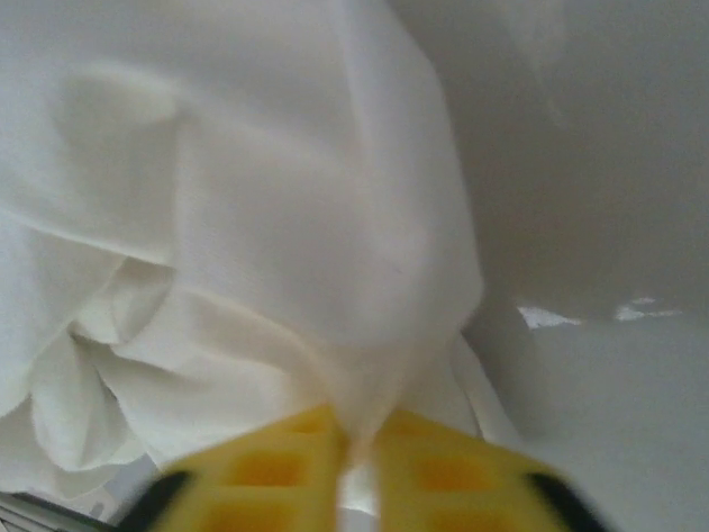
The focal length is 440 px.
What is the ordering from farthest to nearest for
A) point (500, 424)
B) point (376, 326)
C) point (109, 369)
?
point (109, 369) → point (500, 424) → point (376, 326)

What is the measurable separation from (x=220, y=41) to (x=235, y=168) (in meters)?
0.027

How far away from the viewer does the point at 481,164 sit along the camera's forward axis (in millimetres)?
95

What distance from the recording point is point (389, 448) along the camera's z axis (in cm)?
7.1

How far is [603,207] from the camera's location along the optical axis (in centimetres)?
8.6

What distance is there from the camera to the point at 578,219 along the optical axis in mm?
90

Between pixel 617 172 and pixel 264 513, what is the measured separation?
0.083 metres

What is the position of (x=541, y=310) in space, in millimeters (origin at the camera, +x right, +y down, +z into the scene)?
(43, 10, 102)

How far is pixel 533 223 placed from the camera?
0.095m

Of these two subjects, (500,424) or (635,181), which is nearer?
(635,181)

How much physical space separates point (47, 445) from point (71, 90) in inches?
4.41

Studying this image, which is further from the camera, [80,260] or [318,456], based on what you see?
[80,260]

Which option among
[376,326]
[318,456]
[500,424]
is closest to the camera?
[318,456]

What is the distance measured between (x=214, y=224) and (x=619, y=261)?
0.089 metres

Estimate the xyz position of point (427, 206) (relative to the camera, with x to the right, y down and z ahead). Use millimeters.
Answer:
(15, -12, 92)

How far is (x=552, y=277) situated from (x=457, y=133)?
0.124 feet

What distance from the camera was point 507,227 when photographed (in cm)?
9.8

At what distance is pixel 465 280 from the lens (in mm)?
101

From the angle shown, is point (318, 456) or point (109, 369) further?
point (109, 369)

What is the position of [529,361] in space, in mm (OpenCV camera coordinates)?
(43, 24, 109)

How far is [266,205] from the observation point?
10.1cm

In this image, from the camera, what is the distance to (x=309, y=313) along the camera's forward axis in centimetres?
9.7

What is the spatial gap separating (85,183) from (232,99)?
4.7 cm
